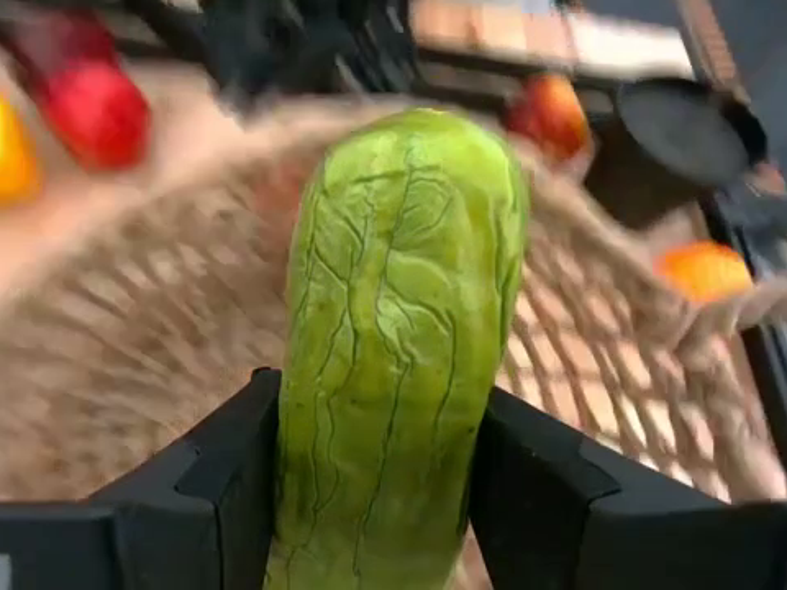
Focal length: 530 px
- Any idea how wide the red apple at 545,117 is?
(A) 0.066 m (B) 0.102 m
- (A)
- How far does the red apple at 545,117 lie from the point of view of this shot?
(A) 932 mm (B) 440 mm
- (B)
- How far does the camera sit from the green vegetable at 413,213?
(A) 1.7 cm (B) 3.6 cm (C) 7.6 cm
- (C)
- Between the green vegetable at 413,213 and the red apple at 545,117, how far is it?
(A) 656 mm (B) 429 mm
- (B)
